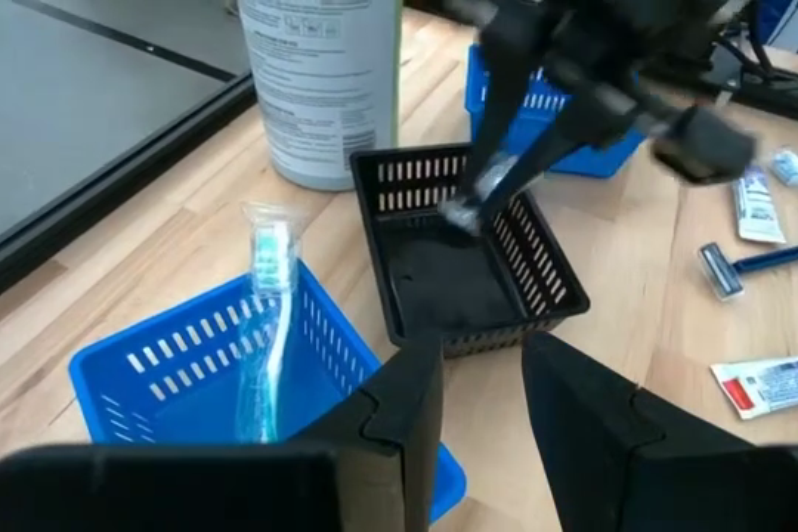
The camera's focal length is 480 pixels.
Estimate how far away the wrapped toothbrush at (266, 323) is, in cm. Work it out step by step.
Real span ~ 2.4 cm
Endpoints: (242, 322), (289, 325)
Span in the image = sqrt((289 - 242)**2 + (325 - 322)**2) = 47 px
Distance = focal length * real span / span in the image = 480 * 2.4 / 47 = 24.5 cm
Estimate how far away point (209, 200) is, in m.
0.361
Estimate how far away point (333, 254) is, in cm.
33.9
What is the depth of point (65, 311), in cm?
29.1
